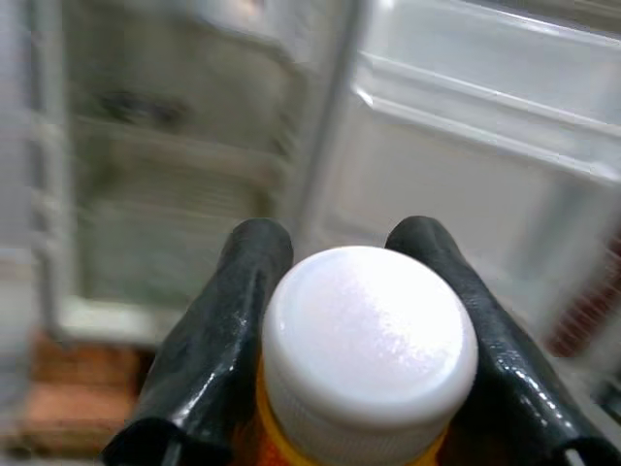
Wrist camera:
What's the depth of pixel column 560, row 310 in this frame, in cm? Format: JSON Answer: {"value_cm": 54.0}
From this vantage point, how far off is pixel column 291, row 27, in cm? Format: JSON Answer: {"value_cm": 63.7}
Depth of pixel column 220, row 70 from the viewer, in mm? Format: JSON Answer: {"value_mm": 838}
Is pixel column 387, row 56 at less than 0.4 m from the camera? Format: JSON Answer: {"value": false}
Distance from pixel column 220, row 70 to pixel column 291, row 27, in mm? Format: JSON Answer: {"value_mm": 257}
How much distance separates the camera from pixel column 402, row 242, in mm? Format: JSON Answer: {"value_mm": 93}
